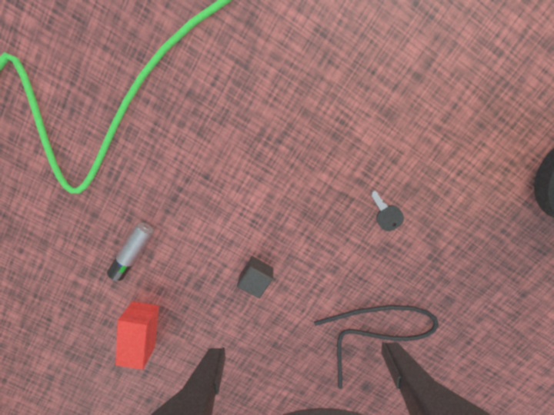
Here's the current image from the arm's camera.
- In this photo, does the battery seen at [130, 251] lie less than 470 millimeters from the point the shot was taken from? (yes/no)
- yes
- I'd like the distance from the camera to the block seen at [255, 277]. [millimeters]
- roughly 305 millimeters
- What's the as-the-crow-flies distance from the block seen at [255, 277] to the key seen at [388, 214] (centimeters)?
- roughly 14.7 centimeters
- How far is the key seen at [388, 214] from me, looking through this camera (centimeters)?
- roughly 31.0 centimeters
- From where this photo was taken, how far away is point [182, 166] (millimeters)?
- roughly 300 millimeters
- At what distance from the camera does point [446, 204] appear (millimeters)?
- roughly 311 millimeters
